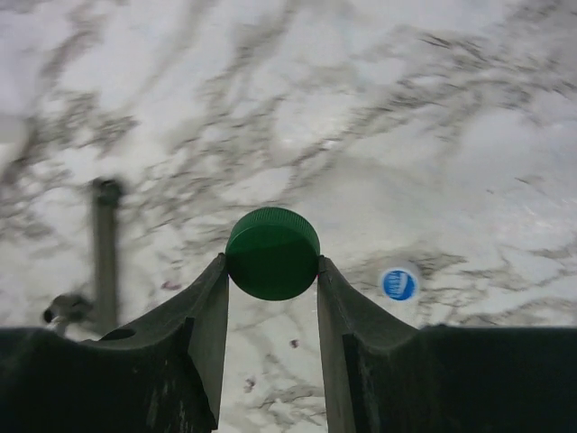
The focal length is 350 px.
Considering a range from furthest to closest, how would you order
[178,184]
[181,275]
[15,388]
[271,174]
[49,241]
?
[49,241] → [181,275] → [178,184] → [271,174] → [15,388]

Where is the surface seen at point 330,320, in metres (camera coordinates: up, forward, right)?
(-0.026, 0.092, 0.010)

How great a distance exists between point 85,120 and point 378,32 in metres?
0.30

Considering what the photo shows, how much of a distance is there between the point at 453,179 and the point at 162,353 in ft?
0.76

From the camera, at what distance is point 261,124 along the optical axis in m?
0.29

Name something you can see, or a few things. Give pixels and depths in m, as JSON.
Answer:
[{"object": "green cap", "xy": [272, 253], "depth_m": 0.146}]

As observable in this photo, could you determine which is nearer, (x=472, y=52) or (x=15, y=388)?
(x=15, y=388)

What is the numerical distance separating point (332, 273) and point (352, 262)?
173 millimetres

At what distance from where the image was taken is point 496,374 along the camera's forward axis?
1.22 inches

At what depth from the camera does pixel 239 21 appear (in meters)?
0.27

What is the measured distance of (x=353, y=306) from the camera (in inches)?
3.61

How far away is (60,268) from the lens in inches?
17.65

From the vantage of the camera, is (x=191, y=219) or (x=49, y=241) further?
(x=49, y=241)

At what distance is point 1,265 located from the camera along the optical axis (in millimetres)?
502

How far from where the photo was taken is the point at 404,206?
260mm

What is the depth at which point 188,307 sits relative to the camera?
92 millimetres

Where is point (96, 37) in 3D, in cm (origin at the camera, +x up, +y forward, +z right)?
(17.0, 32.7, -18.2)

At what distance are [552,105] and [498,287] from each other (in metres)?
0.12
